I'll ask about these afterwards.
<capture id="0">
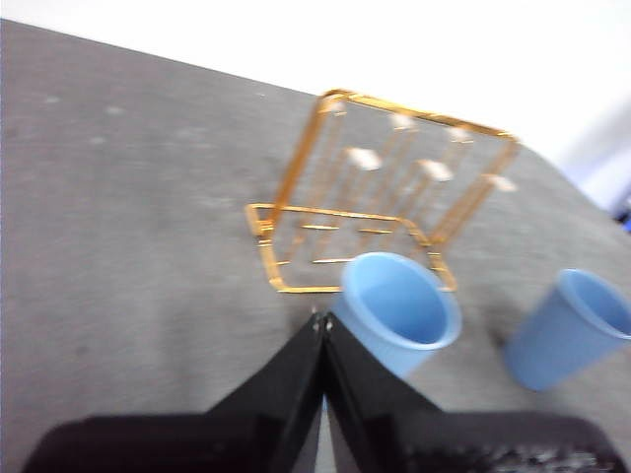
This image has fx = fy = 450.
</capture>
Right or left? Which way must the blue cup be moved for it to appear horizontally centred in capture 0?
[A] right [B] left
[B]
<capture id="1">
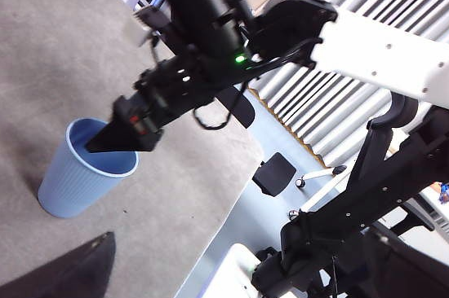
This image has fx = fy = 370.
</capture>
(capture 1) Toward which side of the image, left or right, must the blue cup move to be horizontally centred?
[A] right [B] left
[A]
